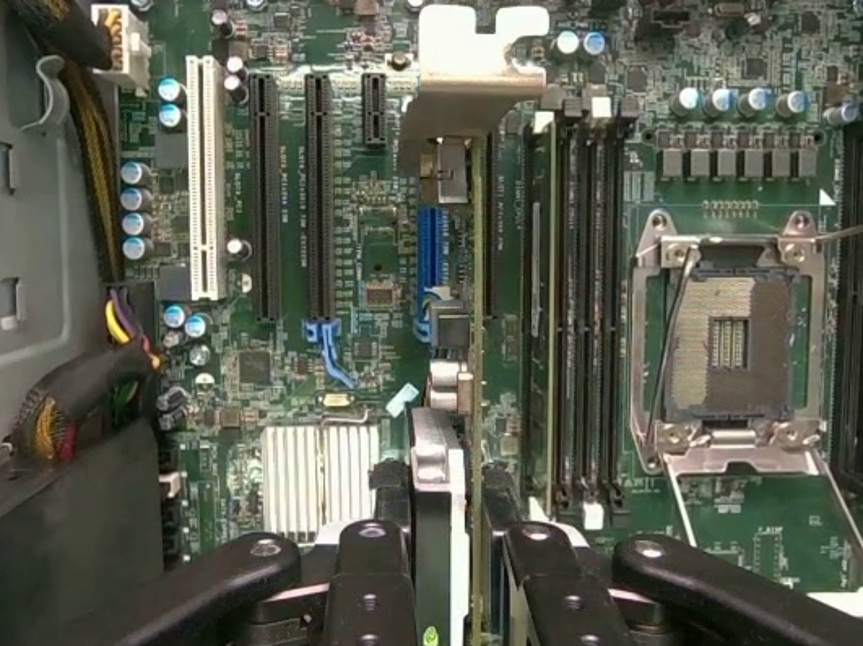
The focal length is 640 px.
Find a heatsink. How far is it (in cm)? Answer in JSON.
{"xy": [317, 478], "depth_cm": 24.3}
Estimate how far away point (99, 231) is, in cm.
22.8
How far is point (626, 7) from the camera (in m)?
0.239
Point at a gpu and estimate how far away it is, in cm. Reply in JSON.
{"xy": [447, 460], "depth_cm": 13.9}
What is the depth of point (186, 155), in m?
0.231
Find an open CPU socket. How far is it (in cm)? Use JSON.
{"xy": [724, 331], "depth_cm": 24.7}
